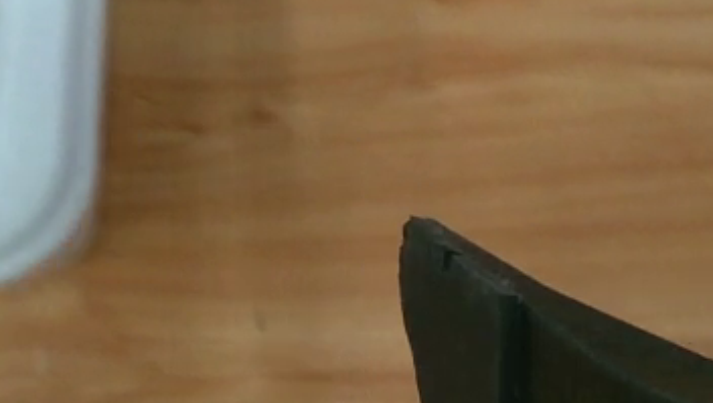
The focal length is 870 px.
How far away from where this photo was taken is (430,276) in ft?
0.453

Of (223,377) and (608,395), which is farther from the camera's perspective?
(223,377)

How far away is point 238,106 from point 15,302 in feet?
0.414

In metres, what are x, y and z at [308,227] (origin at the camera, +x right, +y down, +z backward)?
(-0.021, 0.011, -0.368)

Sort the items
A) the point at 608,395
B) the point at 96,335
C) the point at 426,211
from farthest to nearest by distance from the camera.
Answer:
1. the point at 426,211
2. the point at 96,335
3. the point at 608,395

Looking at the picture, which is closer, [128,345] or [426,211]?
[128,345]

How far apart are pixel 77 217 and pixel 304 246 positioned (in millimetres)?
159

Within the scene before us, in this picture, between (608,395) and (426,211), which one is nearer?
(608,395)

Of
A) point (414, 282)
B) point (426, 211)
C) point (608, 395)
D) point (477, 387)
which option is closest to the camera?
point (608, 395)

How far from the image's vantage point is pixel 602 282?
1.237 feet

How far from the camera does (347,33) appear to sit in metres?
0.389

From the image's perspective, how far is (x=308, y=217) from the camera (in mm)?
369

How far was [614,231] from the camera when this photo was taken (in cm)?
38.2

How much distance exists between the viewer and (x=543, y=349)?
99 millimetres

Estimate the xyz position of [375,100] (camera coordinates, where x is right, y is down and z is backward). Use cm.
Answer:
(0.7, -4.4, -38.4)

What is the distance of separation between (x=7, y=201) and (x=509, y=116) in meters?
0.237

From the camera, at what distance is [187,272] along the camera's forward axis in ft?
1.176

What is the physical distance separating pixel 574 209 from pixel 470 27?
89mm

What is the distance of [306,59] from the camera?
384mm

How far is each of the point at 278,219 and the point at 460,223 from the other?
2.94 inches

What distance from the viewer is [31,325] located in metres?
0.346

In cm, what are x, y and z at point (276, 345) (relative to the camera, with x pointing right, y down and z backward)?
(-3.3, 5.7, -35.6)

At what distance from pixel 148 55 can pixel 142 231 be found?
80mm
